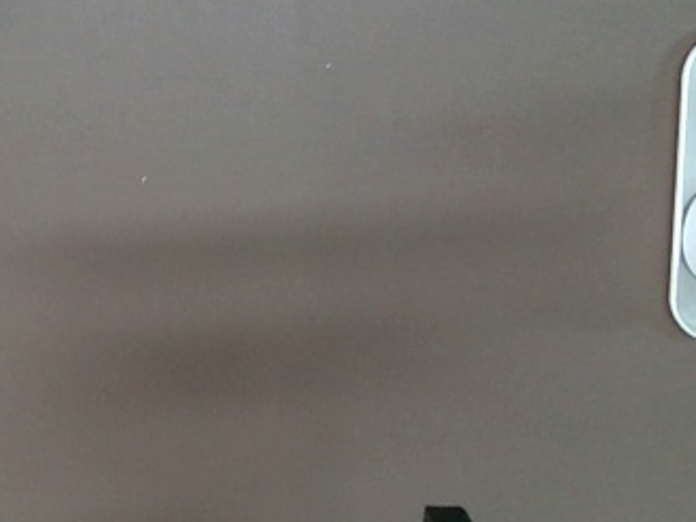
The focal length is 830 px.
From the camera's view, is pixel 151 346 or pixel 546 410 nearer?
pixel 151 346

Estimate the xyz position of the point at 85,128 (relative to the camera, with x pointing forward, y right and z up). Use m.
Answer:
(0.538, -0.178, 0.090)

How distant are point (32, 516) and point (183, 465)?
123 mm

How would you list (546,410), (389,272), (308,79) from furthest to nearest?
(546,410) > (389,272) > (308,79)

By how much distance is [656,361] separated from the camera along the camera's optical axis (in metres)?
0.63

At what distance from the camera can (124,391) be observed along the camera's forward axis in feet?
1.93

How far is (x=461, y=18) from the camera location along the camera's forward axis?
55.0 centimetres

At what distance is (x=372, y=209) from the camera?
57.5 cm

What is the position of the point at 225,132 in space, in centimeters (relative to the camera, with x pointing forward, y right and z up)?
(55.0, -8.3, 8.7)

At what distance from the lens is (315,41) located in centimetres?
54.2

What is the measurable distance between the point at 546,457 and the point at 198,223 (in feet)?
1.02

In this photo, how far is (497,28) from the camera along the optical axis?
55.5 cm

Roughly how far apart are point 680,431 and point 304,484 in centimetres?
27.9

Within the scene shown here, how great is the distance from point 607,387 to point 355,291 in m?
0.20

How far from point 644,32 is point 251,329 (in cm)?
33.3

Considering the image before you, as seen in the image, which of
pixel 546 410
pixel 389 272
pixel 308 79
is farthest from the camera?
pixel 546 410

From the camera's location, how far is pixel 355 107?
55.6cm

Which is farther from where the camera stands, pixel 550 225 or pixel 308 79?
pixel 550 225

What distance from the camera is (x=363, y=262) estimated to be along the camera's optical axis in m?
0.58

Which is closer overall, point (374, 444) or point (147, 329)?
point (147, 329)

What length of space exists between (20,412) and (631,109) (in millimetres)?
480

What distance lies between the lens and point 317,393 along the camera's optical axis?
60.5cm

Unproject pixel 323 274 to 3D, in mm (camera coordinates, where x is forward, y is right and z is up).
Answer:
(583, -19, -9)
